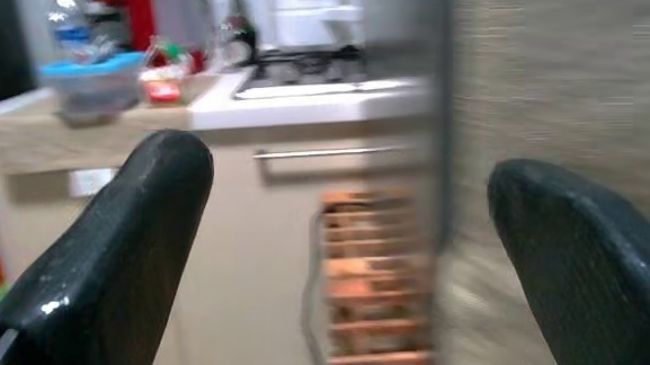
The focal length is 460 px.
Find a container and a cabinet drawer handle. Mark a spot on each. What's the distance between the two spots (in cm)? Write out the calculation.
Container: at (74, 80), depth: about 71.8 cm
Cabinet drawer handle: at (261, 156), depth: about 75.8 cm
Gap in the image plane: about 31.4 cm
Depth gap = 75.8 - 71.8 = 4.0 cm
Total distance = sqrt(gap in the image plane^2 + depth gap^2) = sqrt(31.4^2 + 4.0^2) = 31.7 cm
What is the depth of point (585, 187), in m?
0.077
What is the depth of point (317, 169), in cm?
77.2
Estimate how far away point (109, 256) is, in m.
0.061
